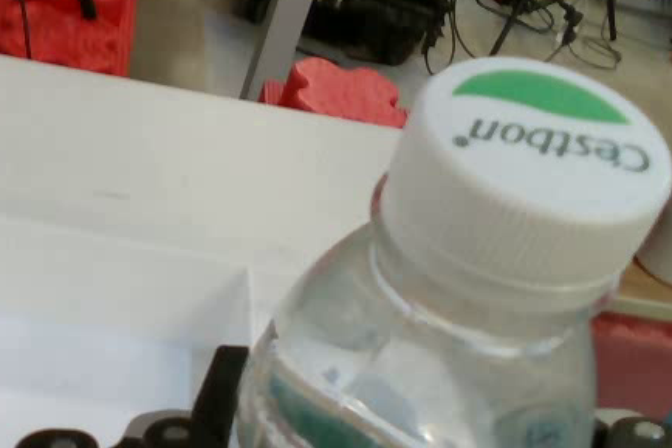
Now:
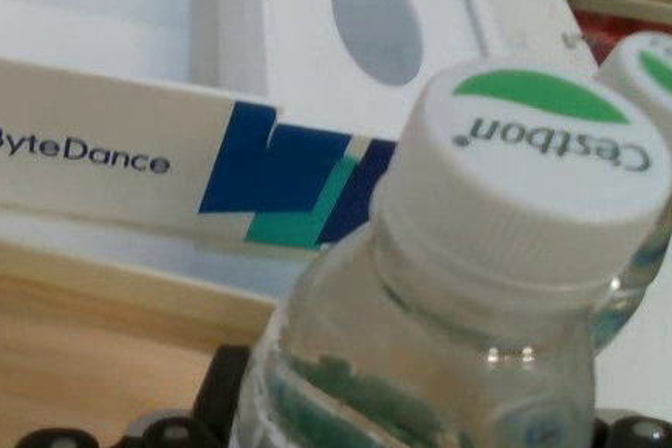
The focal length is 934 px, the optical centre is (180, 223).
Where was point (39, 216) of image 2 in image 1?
out of view
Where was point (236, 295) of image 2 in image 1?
out of view
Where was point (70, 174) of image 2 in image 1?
out of view
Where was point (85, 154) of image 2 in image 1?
out of view
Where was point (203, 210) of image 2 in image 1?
out of view
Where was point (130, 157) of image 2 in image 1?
out of view
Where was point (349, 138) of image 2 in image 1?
out of view
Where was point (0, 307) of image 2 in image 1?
out of view
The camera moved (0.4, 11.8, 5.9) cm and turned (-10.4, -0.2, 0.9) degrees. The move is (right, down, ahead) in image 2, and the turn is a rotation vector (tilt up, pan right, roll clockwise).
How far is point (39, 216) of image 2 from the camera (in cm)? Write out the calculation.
Same point in image 1: out of view, so can't triangulate
Depth ≈ 40.3 cm
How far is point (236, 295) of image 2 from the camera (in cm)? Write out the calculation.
Same point in image 1: out of view, so can't triangulate
Depth ≈ 36.3 cm
